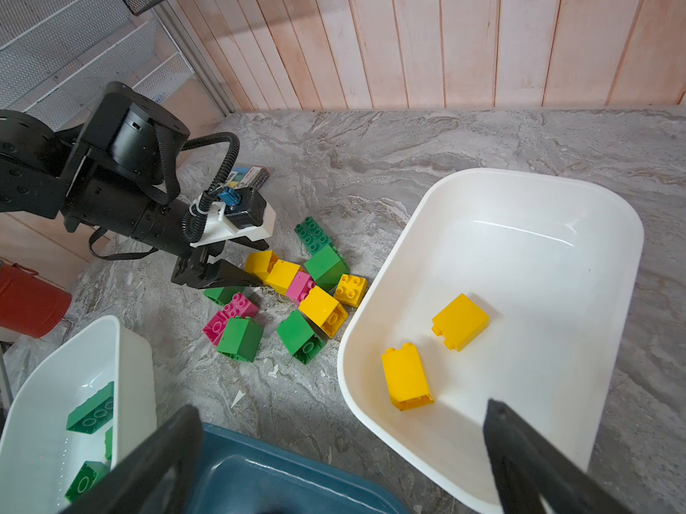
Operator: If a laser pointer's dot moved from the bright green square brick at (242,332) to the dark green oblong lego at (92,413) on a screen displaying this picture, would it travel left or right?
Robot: left
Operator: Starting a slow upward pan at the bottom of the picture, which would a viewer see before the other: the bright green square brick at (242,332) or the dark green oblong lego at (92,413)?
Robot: the dark green oblong lego
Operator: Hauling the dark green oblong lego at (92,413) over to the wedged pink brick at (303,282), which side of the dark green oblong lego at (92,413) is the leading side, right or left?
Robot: right
